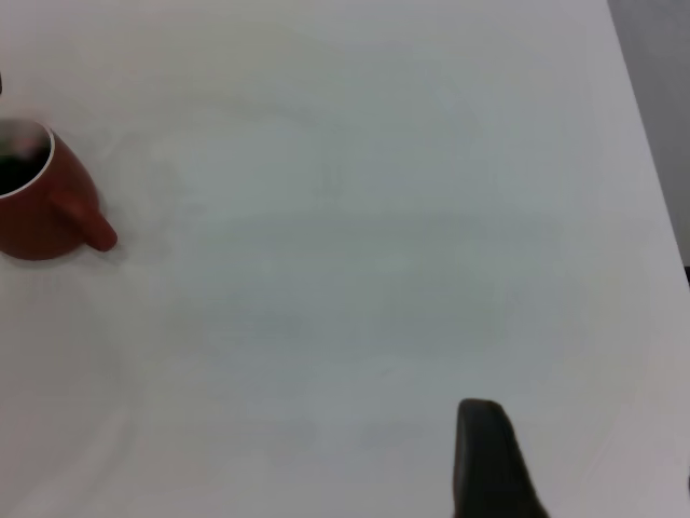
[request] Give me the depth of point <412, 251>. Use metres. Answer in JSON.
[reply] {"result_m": 0.54}
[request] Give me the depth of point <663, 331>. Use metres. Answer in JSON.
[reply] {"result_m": 0.51}
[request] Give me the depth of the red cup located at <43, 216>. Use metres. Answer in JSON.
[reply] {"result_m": 0.49}
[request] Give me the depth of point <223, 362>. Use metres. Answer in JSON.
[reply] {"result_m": 0.50}
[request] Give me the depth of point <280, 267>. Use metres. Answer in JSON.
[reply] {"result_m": 0.54}
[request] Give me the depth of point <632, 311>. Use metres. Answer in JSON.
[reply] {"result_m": 0.52}
